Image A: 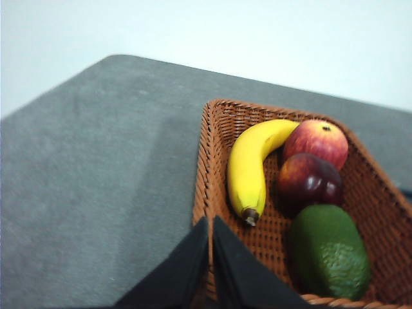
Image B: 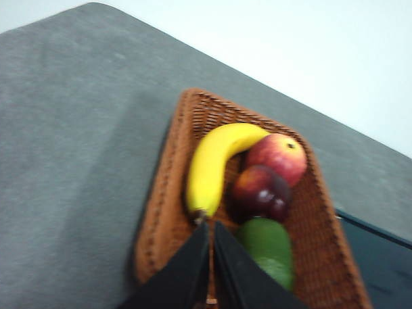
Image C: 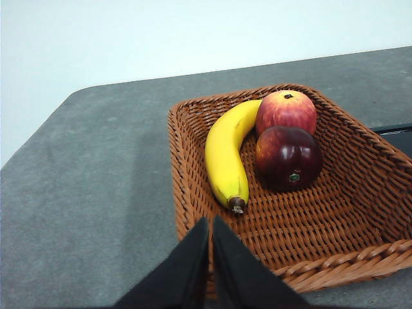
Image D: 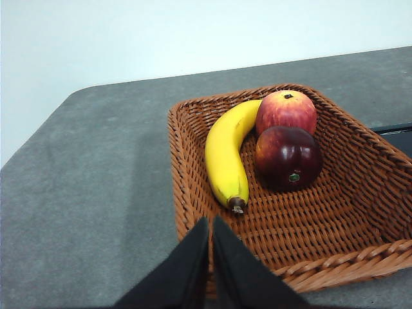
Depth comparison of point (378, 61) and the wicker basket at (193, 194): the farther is point (378, 61).
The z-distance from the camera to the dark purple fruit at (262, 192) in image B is 30.0 cm.
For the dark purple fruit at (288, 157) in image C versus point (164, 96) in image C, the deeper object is point (164, 96) in image C.
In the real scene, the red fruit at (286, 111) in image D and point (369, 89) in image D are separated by 30.0 cm, point to point.
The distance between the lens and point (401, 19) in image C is 68.7 cm.
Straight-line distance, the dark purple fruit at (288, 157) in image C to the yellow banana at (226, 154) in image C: 6.0 cm.
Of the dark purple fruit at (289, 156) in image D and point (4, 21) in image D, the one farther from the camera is point (4, 21) in image D.
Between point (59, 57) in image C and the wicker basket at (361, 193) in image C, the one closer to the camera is the wicker basket at (361, 193) in image C.
